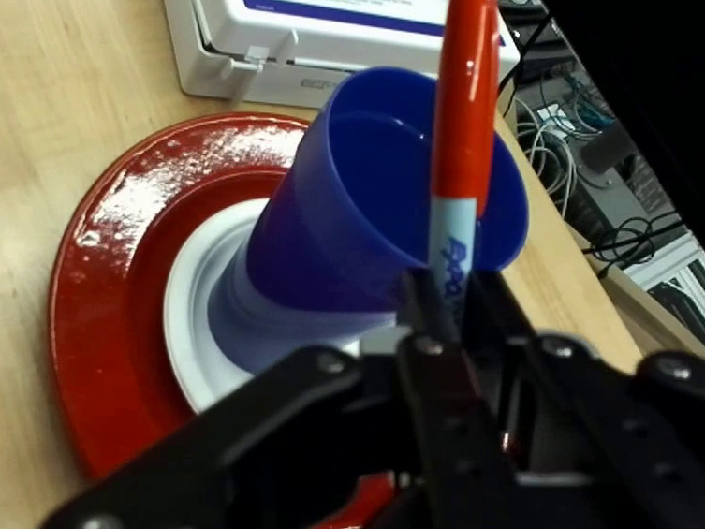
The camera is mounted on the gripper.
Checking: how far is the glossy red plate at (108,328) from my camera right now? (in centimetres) 30.3 centimetres.
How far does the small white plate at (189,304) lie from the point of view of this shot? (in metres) 0.330 metres.
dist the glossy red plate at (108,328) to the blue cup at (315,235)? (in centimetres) 11.8 centimetres.
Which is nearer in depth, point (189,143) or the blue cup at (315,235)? The blue cup at (315,235).
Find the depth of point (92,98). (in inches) 14.6 inches.
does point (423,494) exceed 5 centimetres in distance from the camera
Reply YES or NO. YES.
